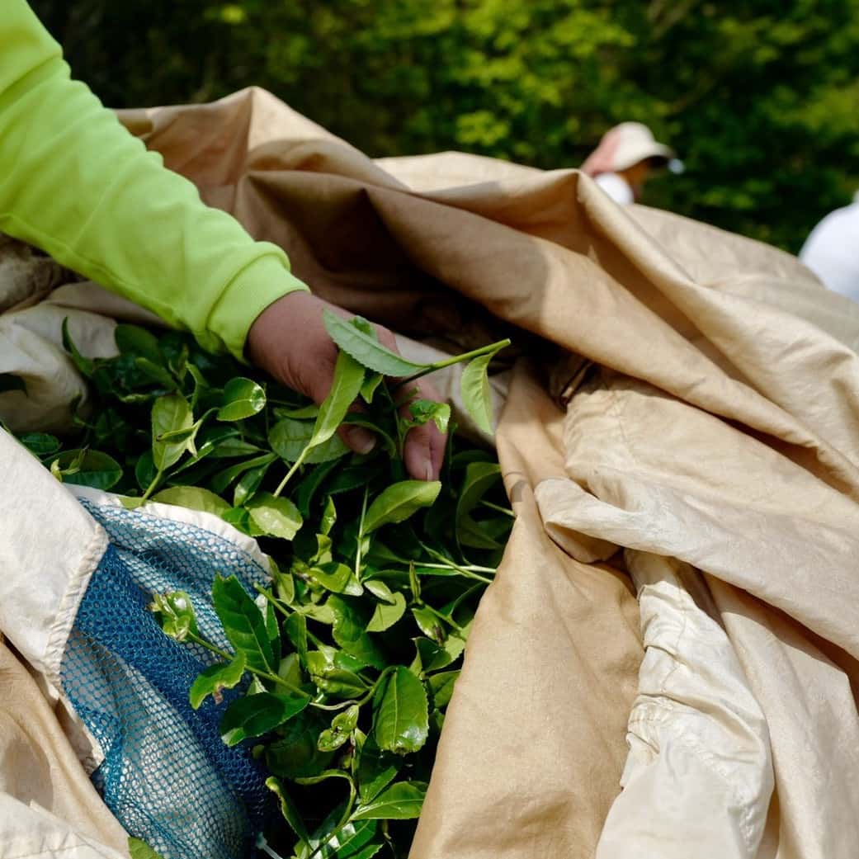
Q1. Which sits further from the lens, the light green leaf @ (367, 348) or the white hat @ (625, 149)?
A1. the white hat

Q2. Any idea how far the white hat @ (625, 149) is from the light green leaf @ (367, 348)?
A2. about 257.0cm

